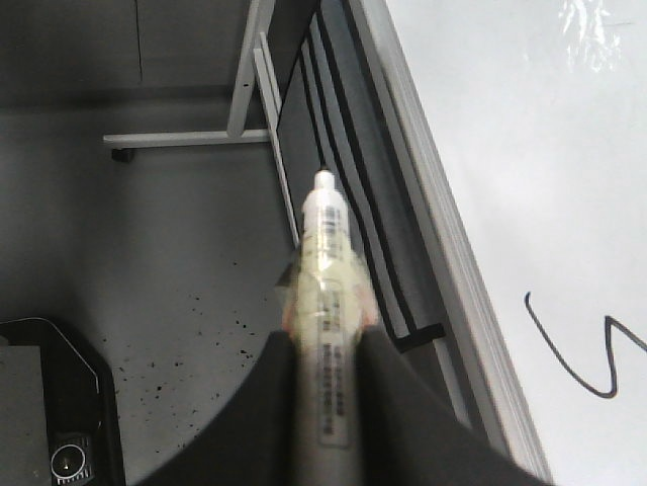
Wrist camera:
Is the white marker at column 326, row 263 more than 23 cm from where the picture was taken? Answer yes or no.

no

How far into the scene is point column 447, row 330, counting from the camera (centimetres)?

Around 41.4 cm.

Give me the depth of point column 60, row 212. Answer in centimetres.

107.8 cm from the camera.

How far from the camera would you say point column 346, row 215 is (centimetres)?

Approximately 15.1 cm.

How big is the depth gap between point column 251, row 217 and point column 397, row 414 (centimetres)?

Point column 251, row 217 is farther by 111.4 cm.

